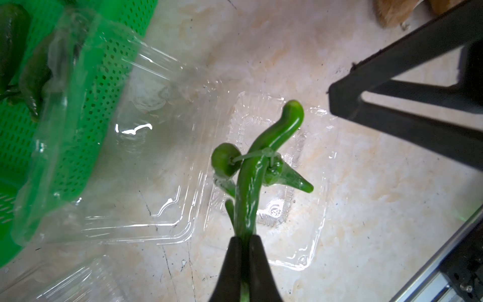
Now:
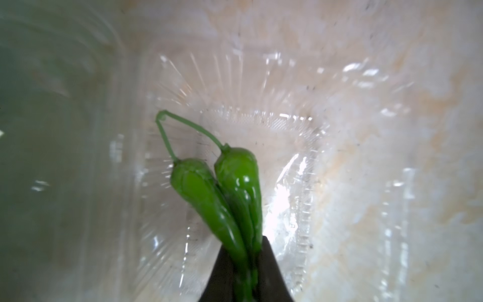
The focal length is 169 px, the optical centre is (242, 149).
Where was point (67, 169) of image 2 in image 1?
[172, 141]
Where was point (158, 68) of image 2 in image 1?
[222, 95]
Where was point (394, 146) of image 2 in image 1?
[347, 150]
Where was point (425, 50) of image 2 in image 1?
[368, 98]
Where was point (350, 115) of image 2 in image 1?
[322, 130]
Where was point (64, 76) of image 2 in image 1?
[177, 95]
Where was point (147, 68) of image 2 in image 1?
[217, 94]
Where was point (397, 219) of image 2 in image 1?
[346, 193]
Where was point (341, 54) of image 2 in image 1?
[319, 96]
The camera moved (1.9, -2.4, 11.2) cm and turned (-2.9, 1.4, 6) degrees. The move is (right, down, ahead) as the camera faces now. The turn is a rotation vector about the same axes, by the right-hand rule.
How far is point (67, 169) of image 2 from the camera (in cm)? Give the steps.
Match in image 1: (172, 141)
Lens distortion: small
Corrected for the turn = (172, 141) rotated by (2.9, -1.4, -6) degrees = (166, 140)
Parallax in x = 166 - 67 = 99 px
Pixels from centre = 166 - 242 = -76 px
Depth = (focal length · move right - pixels from centre · move ahead) / parallax = (169 · 1.9 - (-76) · 11.2) / 99 = (321.1 - (-851.2)) / 99 = 1172.3 / 99 = 11.8 cm
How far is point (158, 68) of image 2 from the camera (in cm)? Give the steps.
Match in image 1: (222, 95)
Lens distortion: small, but non-square pixels can throw off triangulation
Depth ≈ 12.2 cm
